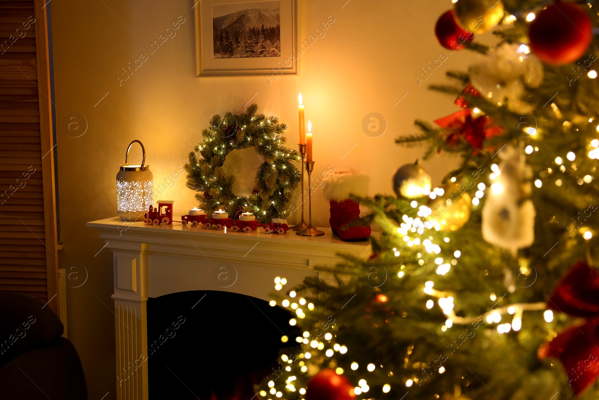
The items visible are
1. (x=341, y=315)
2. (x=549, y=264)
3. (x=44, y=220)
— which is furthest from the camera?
(x=44, y=220)

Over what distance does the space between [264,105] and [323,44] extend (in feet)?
1.32

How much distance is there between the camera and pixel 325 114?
2000mm

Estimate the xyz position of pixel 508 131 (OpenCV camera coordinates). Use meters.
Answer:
(0.32, -0.10, 0.64)

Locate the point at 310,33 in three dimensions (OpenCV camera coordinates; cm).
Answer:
(5, -78, 199)

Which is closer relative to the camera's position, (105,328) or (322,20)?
(322,20)

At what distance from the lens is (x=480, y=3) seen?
69cm

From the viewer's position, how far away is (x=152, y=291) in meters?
2.09

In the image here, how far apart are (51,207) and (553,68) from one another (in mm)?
2225

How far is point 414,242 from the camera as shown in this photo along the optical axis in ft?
2.66

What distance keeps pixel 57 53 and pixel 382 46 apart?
6.03ft

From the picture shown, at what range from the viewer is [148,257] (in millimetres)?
2074

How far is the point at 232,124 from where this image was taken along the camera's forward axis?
2018 millimetres

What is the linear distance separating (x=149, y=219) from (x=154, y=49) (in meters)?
0.93

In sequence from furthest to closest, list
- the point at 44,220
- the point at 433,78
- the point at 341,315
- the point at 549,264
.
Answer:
1. the point at 44,220
2. the point at 433,78
3. the point at 341,315
4. the point at 549,264

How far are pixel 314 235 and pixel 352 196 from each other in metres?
0.88

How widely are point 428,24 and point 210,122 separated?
42.7 inches

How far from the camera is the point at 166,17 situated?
2234mm

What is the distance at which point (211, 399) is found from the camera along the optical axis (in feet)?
6.82

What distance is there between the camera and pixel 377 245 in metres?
0.91

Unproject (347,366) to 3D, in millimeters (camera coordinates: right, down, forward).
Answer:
(89, 310, 793)

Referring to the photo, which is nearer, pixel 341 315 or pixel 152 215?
pixel 341 315

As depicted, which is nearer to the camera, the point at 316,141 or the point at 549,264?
the point at 549,264
